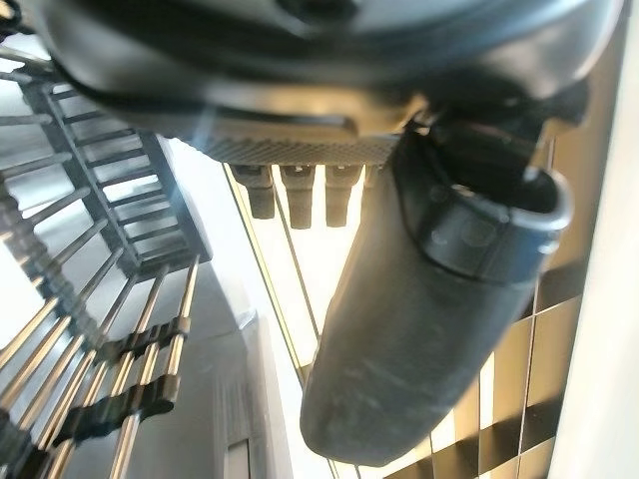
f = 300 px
- Measure the straight-line distance from pixel [377, 396] to pixel [327, 80]. Answer in inches.
- 2.7 in.
- camera to pixel [115, 412] longer than camera to pixel [377, 396]?
- Yep.
- Give the depth of pixel [369, 314] relative to the camera. Answer in inches.
- 2.6 in.
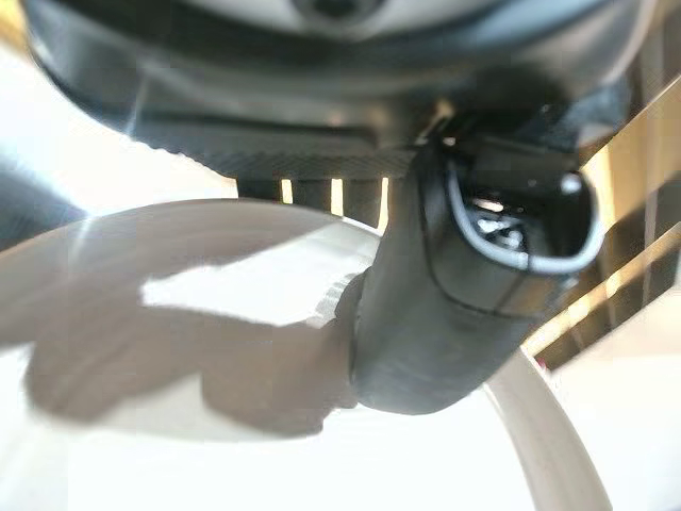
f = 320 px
- Measure the straight-line distance from pixel [86, 350] to pixel [206, 130]. Answer in inches.
- 3.2 in.
- camera to pixel [184, 205] longer than camera to pixel [206, 130]?
- Yep.
- Give the depth of pixel [86, 350] relative to the camera. Answer in inches.
- 3.9 in.
